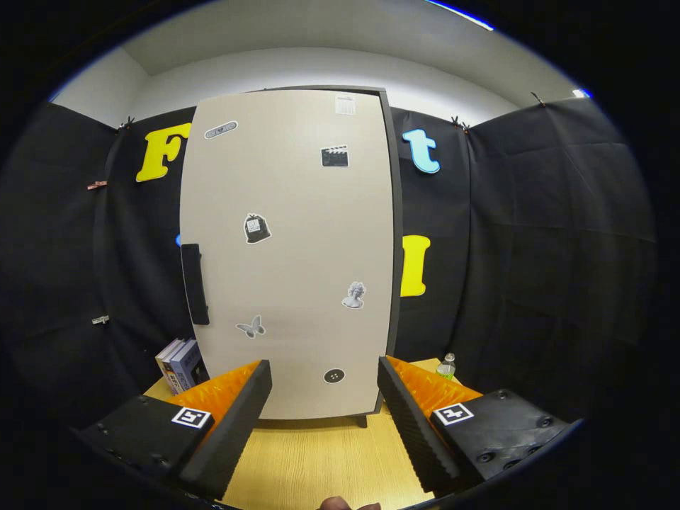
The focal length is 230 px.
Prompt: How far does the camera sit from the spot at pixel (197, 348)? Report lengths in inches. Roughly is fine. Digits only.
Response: 22

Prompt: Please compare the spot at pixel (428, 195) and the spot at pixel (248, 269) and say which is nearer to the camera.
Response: spot at pixel (248, 269)

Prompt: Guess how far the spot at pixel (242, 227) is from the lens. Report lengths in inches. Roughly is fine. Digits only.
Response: 15

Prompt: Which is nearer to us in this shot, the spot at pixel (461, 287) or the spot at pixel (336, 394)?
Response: spot at pixel (336, 394)

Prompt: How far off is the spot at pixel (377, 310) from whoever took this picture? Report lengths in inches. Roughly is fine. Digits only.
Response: 17

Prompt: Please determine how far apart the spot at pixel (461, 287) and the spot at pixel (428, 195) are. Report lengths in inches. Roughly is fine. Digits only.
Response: 22

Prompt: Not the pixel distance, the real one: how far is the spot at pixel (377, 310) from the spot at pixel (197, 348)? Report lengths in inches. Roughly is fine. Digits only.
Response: 23

